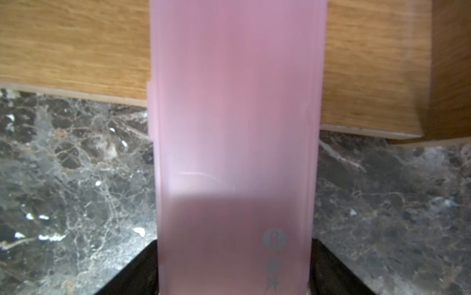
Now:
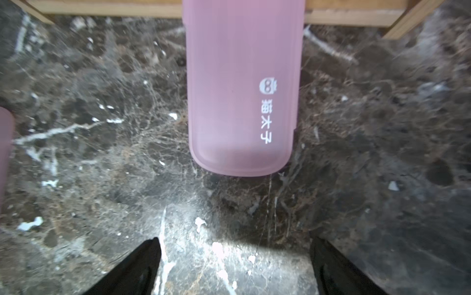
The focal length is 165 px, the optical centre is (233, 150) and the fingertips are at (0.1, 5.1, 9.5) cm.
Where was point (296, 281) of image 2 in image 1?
out of view
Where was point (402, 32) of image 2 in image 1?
[413, 145]
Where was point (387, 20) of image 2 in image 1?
[401, 137]
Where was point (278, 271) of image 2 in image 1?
out of view
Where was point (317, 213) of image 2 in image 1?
out of view
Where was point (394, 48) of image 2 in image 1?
[402, 156]
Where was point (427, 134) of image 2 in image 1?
[440, 255]
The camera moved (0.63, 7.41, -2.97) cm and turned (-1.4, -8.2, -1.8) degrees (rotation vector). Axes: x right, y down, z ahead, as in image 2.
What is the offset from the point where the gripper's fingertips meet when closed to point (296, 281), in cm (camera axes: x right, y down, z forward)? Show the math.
Same point in image 1: out of view, so can't triangulate
Estimated depth ≈ 12.6 cm
Right of the camera ≈ 4.9 cm
Down from the camera ≈ 9.3 cm
Offset = (right, down, depth) − fingertips = (4.9, 9.3, 12.6) − (0.1, 5.1, 9.5) = (4.8, 4.2, 3.1) cm
Between the fingers? no
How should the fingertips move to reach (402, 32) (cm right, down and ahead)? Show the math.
Same point in image 1: (413, 145)
Lens distortion: small
Corrected for the turn = (413, 145) rotated by (1.4, 8.2, 1.8) degrees = (475, 147)
Disparity in y = 147 − 32 = 115 px
Pixels from centre = 147 − 150 = -3 px
Depth = (focal length × move down − pixels from centre × move ahead) ÷ disparity = (165 × 7.41 − (-3) × (-2.97)) ÷ 115 = (1222.65 − 8.91) ÷ 115 = 1213.74 ÷ 115 = 10.6 cm
Right of the camera ≈ 10.9 cm
Down from the camera ≈ -7.1 cm
Offset = (right, down, depth) − fingertips = (10.9, -7.1, 10.6) − (0.1, 5.1, 9.5) = (10.8, -12.2, 1.1) cm
Between the fingers? no
